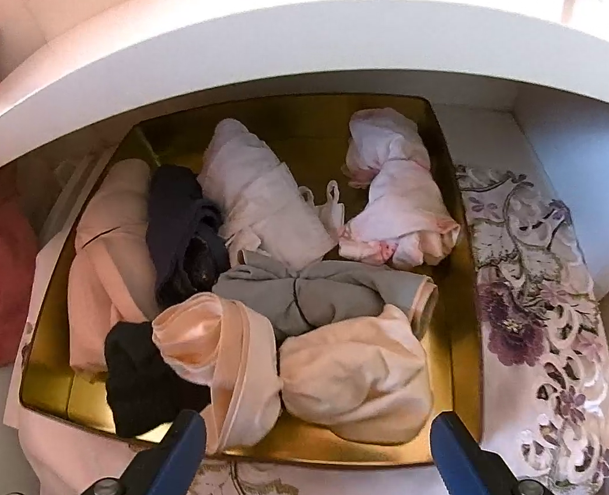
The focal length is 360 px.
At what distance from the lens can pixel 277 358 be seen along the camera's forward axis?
16.6 cm

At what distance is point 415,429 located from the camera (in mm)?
159

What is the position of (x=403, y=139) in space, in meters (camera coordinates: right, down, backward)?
(0.070, -0.080, -0.244)

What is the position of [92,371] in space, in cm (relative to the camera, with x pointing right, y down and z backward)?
(-15.1, 8.0, -21.0)

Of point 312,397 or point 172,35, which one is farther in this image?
point 312,397

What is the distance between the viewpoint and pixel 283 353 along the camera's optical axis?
167 mm

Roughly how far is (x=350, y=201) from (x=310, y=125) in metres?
0.091

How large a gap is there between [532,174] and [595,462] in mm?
254

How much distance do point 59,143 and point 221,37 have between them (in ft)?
1.466

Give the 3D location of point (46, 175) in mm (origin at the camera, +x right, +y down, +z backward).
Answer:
(-368, -123, -415)

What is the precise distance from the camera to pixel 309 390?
157 millimetres

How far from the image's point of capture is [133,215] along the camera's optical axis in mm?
249

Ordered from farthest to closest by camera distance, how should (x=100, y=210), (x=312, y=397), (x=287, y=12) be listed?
(x=100, y=210)
(x=312, y=397)
(x=287, y=12)

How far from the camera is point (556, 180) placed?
0.891ft

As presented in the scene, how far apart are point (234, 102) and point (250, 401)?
0.865 ft

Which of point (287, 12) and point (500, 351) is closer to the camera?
point (287, 12)

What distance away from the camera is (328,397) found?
0.156m

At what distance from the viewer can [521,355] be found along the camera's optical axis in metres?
0.186

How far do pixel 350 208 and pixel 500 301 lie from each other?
0.434 feet

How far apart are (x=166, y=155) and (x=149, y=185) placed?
0.087m

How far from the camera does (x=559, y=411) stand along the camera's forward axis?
6.26 inches

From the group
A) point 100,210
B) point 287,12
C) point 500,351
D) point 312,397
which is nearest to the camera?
point 287,12

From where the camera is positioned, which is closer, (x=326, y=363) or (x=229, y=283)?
(x=326, y=363)
